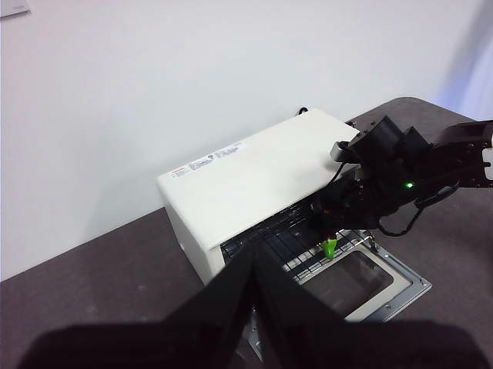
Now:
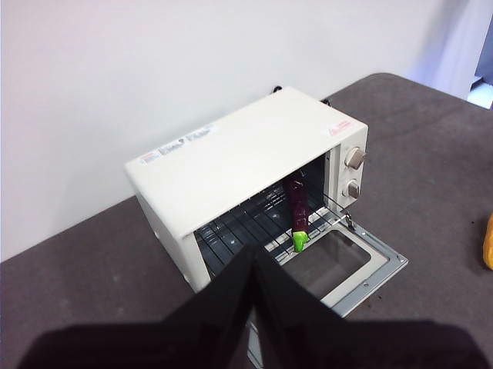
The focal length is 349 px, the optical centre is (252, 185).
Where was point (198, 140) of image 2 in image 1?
[226, 157]
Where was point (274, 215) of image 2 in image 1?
[297, 233]
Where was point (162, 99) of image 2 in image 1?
[193, 118]
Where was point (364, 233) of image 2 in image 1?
[387, 255]
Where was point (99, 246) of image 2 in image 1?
[126, 255]
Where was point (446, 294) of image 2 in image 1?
[470, 321]
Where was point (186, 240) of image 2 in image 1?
[212, 252]
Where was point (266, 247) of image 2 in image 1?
[289, 263]
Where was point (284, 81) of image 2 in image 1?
[309, 103]
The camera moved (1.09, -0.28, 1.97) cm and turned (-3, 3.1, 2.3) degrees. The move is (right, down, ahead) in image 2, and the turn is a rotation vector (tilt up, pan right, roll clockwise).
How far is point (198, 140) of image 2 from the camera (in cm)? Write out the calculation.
Same point in image 1: (226, 157)
Lens distortion: small
With the camera's turn undone = (226, 157) rotated by (3, -3.1, -2.3) degrees = (205, 140)
Parallax in x = 205 - 198 = 7 px, too small to triangulate
Depth by eye ≈ 60.8 cm
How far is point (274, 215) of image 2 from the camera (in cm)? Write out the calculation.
Same point in image 1: (297, 233)
Lens distortion: small
With the camera's turn undone = (297, 233) rotated by (3, -3.1, -2.3) degrees = (279, 213)
Parallax in x = 279 - 274 = 5 px, too small to triangulate
Depth by eye ≈ 67.7 cm
